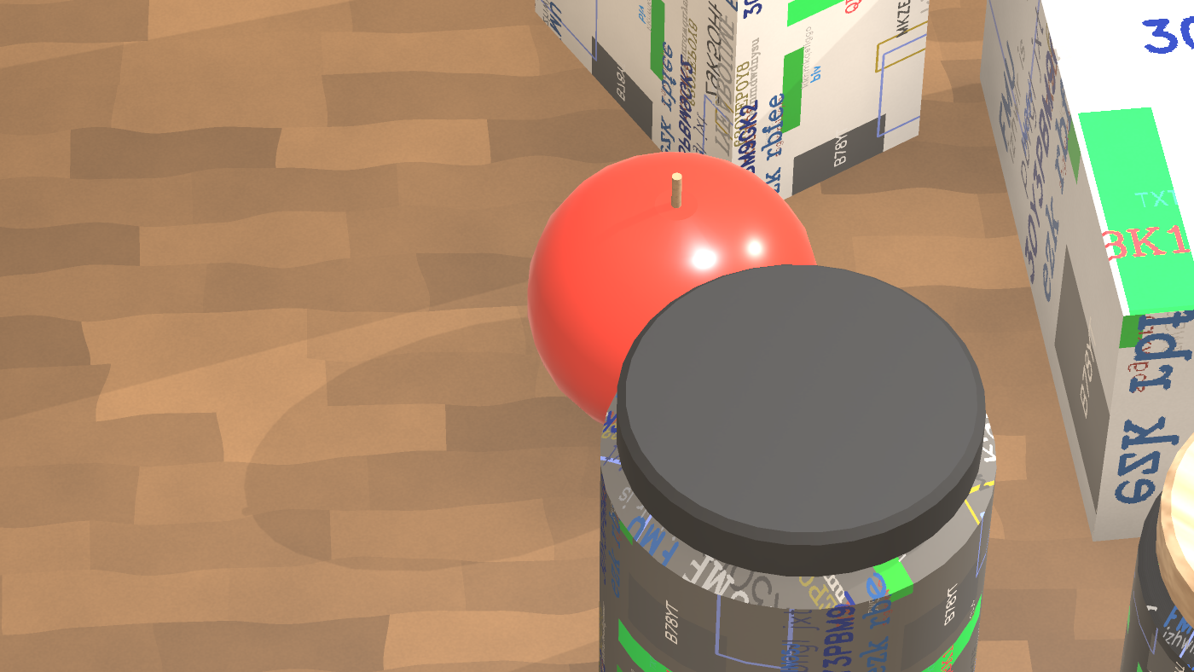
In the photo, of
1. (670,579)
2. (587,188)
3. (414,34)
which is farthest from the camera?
(414,34)

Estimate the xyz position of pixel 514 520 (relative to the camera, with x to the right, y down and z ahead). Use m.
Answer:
(-0.021, 0.047, 1.169)

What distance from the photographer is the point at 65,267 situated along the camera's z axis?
1.225 m

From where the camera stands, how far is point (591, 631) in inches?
45.10

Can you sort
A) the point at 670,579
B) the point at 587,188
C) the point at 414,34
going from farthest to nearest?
the point at 414,34
the point at 587,188
the point at 670,579

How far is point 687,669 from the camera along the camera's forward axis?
104.3 centimetres

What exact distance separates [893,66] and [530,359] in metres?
0.126

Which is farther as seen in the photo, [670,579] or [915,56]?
[915,56]

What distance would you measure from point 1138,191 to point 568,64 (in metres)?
0.209

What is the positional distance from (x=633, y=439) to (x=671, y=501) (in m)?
0.018

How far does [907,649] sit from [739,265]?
14.0cm

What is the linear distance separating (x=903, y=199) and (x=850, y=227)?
18mm

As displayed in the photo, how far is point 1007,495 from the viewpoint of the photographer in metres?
1.175

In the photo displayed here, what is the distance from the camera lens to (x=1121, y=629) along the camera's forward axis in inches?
45.14

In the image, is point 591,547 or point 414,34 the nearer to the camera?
point 591,547

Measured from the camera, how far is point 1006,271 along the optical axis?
4.020 feet

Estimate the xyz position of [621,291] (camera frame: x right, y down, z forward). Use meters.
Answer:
(0.006, -0.011, 1.139)

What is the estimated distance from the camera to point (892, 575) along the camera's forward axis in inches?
40.06

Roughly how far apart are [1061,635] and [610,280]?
14.2 cm

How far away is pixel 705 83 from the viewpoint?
3.967ft

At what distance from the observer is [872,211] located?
1.239 m

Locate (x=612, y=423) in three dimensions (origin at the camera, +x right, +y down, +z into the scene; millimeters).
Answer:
(4, 20, 1047)

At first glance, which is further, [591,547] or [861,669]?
[591,547]
